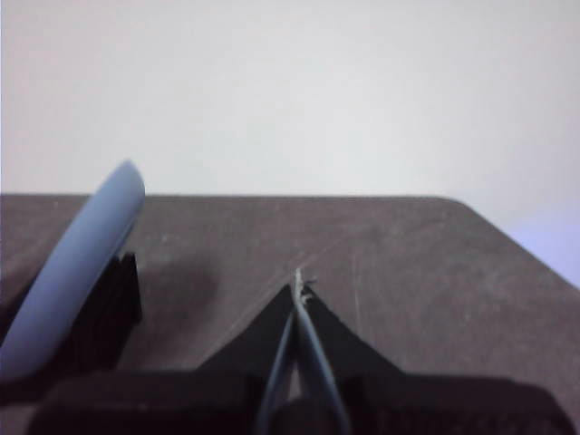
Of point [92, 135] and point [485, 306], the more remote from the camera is point [92, 135].
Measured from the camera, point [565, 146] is 80.5 cm away.
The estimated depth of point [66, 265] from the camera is 25.6 cm.
